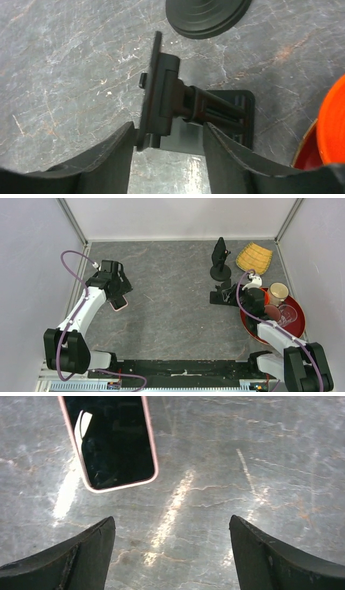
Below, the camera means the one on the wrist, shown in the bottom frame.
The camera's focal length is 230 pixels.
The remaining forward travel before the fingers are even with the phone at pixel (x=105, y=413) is 0.112 metres.
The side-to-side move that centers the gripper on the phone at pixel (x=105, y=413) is 0.061 metres to the left.
